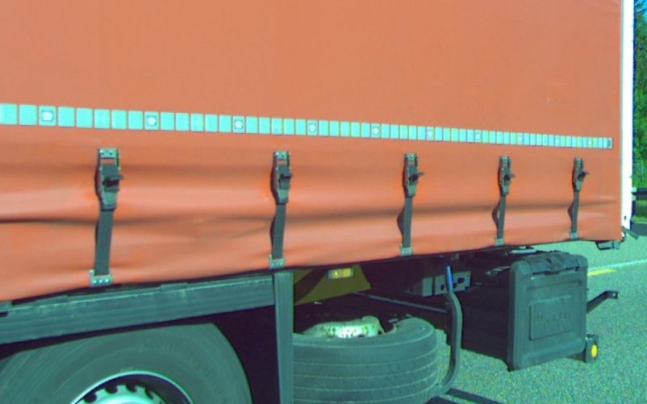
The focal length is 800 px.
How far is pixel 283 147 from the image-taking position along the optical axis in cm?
320

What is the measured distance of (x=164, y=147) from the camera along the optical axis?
290 centimetres

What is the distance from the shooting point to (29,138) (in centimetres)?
248

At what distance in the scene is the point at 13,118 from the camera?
2.05 meters

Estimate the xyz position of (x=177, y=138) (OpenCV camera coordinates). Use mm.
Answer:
(-511, -215, 2753)

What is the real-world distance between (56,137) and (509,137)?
1.96 m

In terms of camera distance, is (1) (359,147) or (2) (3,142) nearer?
(2) (3,142)

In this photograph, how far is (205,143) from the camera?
2957 millimetres

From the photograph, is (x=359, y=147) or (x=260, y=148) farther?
(x=359, y=147)

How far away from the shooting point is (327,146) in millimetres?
3389

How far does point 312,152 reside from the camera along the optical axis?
333cm

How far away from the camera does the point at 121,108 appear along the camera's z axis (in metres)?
2.27

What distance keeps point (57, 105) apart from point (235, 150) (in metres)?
1.02

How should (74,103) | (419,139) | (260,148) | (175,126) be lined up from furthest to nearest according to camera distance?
(419,139)
(260,148)
(175,126)
(74,103)

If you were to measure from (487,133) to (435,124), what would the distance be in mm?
341

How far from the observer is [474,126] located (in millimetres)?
3292

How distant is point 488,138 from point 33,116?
207cm

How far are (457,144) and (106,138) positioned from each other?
1.76 meters

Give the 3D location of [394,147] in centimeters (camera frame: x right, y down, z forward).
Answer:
(31, -24, 358)

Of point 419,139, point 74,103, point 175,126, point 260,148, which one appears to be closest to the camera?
point 74,103

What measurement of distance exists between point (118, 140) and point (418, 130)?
3.72 ft

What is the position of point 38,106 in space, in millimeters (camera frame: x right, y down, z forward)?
(-764, -248, 2091)

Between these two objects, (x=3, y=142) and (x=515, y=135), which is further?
(x=515, y=135)
